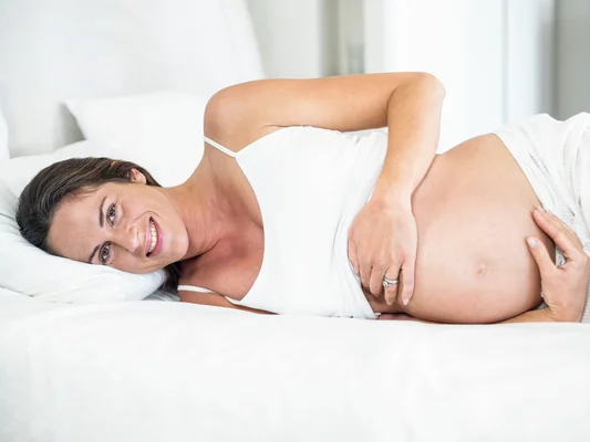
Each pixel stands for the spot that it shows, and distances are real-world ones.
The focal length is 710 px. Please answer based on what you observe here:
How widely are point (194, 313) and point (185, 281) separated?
0.38 meters

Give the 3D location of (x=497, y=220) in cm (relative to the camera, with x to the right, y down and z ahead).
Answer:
(32, 0, 111)

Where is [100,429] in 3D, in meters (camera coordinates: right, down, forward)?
(-0.24, 0.26, 0.90)

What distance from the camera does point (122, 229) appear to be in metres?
1.27

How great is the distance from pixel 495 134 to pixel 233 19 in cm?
142

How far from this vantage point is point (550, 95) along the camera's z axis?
10.6ft

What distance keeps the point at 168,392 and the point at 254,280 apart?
46 cm

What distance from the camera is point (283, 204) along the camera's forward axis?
1211mm

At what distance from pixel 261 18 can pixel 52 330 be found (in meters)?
1.78

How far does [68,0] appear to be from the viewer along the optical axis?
1982mm

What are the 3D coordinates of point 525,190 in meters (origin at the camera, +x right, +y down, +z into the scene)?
(0.37, -0.05, 1.15)

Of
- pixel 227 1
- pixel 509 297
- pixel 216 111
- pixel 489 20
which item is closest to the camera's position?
pixel 509 297

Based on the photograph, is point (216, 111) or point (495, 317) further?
point (216, 111)

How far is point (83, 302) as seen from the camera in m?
1.23

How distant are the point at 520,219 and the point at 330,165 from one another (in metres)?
0.33

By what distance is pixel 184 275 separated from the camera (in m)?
1.48

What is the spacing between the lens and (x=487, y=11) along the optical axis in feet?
9.76

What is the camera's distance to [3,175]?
1546 mm

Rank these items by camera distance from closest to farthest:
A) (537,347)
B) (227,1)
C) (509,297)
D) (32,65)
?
(537,347) < (509,297) < (32,65) < (227,1)

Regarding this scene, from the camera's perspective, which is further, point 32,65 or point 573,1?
point 573,1

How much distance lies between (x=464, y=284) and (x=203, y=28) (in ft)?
5.05

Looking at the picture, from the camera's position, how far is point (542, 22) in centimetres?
315
